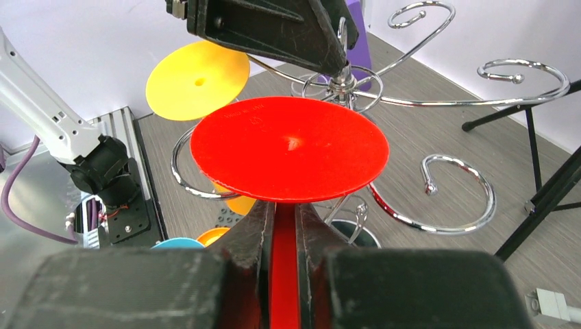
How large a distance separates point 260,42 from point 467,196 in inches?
18.77

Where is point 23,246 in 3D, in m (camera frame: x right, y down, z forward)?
(-0.489, 0.148, 0.535)

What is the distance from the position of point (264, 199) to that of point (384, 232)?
0.428 metres

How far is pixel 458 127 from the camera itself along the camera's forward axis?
1.990 ft

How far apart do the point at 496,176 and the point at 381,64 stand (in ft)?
1.351

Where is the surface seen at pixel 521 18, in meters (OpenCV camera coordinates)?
(0.420, -0.268, 0.536)

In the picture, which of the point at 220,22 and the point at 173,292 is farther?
the point at 220,22

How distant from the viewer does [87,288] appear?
0.032 meters

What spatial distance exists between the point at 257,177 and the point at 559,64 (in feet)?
2.165

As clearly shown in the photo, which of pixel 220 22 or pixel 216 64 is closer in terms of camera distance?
pixel 220 22

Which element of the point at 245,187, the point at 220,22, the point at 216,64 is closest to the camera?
the point at 245,187

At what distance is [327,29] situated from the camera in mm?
157

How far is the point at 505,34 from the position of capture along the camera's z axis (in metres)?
0.572

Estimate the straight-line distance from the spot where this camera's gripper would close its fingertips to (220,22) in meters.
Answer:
0.102

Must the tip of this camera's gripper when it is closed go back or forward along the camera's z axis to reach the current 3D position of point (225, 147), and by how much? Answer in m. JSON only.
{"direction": "back", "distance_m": 0.040}

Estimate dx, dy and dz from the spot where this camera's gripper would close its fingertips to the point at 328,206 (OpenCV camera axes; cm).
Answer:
(6.5, 5.4, 36.0)

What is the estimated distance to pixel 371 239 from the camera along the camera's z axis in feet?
1.506

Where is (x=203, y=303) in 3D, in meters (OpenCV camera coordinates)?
(-0.009, 0.014, 0.031)

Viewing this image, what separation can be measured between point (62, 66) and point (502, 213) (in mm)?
925

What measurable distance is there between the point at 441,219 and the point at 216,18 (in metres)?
0.461

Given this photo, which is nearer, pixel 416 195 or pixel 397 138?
pixel 416 195

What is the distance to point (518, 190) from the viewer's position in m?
0.497

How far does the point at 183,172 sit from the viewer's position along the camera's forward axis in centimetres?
60.8

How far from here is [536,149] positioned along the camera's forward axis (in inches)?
17.41

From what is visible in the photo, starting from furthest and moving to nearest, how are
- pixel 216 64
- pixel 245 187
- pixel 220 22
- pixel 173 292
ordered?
pixel 216 64
pixel 220 22
pixel 245 187
pixel 173 292

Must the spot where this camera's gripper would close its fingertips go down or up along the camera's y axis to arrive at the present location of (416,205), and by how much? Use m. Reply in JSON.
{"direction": "down", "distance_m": 0.051}

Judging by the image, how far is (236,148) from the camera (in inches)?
4.37
